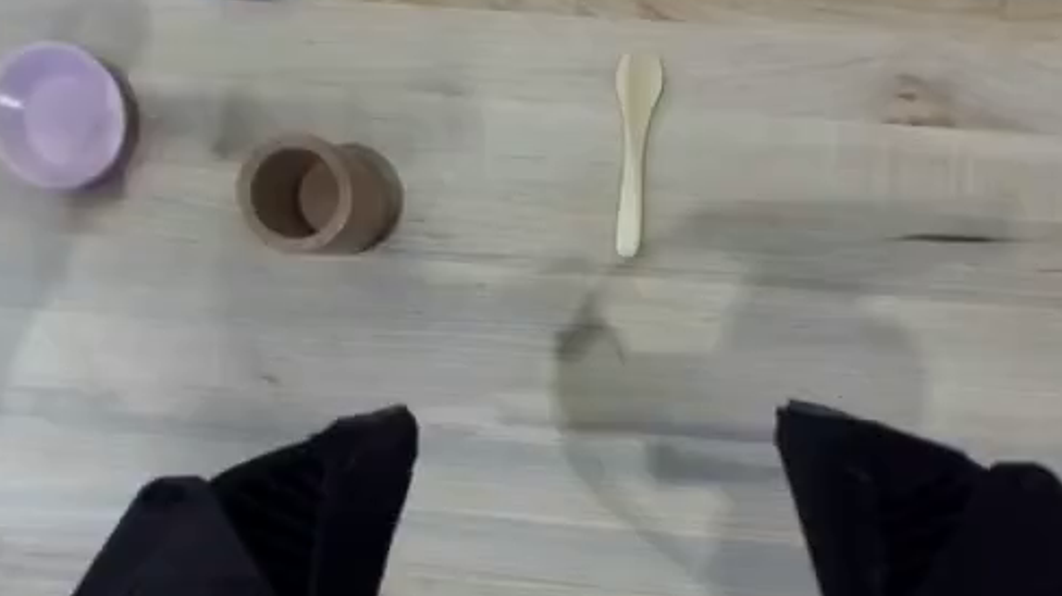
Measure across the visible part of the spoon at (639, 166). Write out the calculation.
True size ≈ 10.5 cm
Edge pixels: (639, 55), (639, 253)
Apparent size = 253 - 55 = 198 px
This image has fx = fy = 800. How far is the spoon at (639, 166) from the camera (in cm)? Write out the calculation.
Distance = focal length × true size / apparent size = 800 × 10.5 / 198 = 42.4 cm
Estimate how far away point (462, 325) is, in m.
0.450
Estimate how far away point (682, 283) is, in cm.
44.1
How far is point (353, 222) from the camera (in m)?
0.399
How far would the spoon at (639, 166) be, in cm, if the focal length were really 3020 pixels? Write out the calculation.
Distance = focal length × true size / apparent size = 3020 × 10.5 / 198 = 160.2 cm
